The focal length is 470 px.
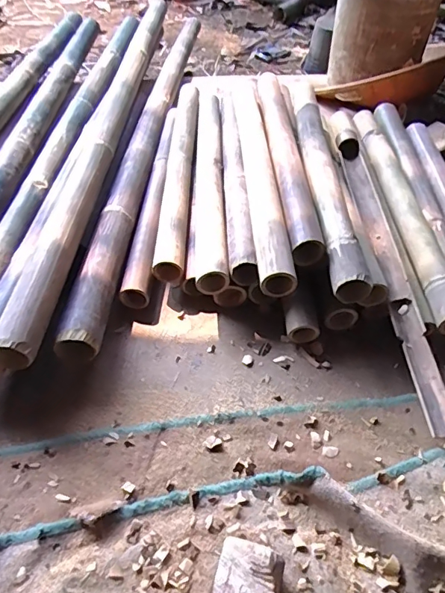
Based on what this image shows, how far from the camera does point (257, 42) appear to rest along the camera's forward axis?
7.004 ft

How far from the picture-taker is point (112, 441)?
652 millimetres

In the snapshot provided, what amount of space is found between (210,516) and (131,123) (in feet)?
3.02

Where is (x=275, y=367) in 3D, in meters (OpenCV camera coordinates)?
(0.085, 0.114, 0.742)

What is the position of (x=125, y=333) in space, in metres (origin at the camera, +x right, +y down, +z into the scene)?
(-0.163, 0.062, 0.780)

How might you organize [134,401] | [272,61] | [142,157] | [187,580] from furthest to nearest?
[272,61] → [142,157] → [134,401] → [187,580]

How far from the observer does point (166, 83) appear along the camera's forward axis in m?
1.33

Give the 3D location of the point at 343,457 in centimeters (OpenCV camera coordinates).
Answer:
(16.5, 22.1, 63.9)

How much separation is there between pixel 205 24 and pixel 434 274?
1993 mm

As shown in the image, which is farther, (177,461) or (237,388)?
(237,388)

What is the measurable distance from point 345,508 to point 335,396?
0.17 m

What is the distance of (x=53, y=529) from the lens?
1.867 feet

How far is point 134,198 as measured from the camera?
936 millimetres

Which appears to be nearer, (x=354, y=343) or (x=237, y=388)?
(x=237, y=388)

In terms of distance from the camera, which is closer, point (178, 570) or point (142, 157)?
point (178, 570)

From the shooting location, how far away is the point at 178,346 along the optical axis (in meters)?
0.77

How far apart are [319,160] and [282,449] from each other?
0.54m

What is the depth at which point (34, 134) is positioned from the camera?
3.659 feet

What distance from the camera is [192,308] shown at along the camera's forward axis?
815 mm

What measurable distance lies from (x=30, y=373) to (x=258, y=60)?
1.83 m

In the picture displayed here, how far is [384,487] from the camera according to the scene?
61.0 centimetres

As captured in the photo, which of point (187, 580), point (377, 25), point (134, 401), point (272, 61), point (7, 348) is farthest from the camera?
point (272, 61)

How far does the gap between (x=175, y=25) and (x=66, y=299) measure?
1981mm
